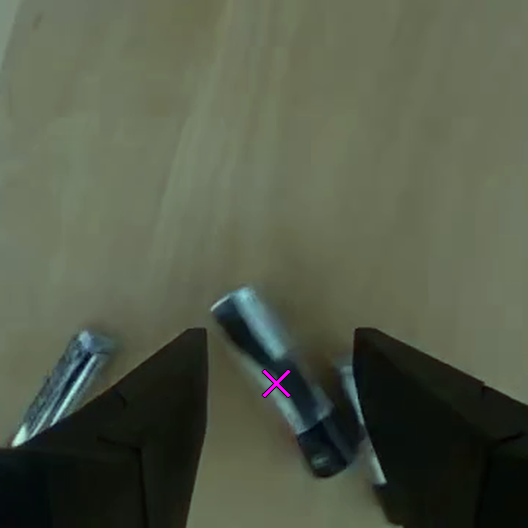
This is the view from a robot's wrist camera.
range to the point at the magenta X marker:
0.110 meters
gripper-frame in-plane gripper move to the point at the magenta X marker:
0.003 meters to the left, 0.007 meters down
